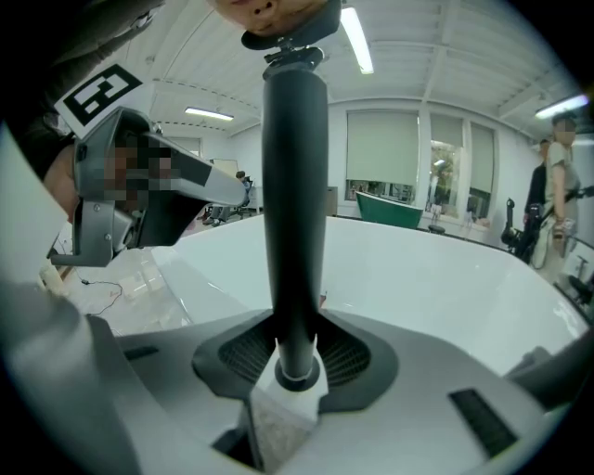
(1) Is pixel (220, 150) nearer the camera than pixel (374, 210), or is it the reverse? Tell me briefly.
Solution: Pixel (374, 210) sits closer.
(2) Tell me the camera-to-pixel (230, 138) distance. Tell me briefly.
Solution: About 3.88 metres from the camera.
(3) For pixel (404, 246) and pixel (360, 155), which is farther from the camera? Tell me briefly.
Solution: Pixel (360, 155) lies farther out.
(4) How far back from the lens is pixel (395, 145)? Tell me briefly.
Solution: It's about 2.18 metres away.
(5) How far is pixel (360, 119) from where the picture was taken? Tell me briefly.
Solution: The camera is 2.29 metres from pixel (360, 119).
